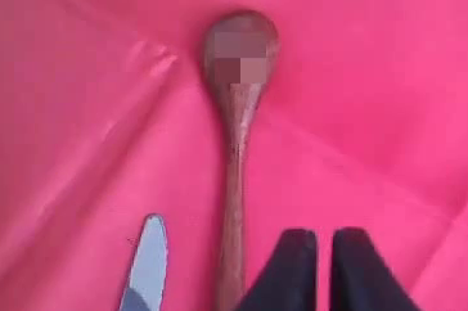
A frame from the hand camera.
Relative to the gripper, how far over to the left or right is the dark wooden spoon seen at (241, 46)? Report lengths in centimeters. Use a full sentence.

The lateral offset of the dark wooden spoon seen at (241, 46) from the gripper fingertips is 3.8 cm left.

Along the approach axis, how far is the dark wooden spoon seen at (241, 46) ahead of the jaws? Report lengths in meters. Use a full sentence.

The dark wooden spoon seen at (241, 46) lies ahead of the gripper tips, along the gripper axis, by 0.198 m.

